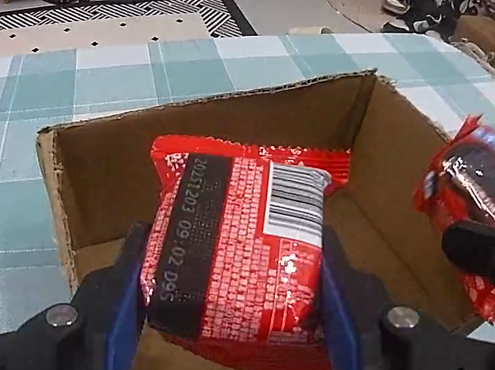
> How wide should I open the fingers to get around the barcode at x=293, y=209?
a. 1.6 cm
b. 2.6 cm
a.
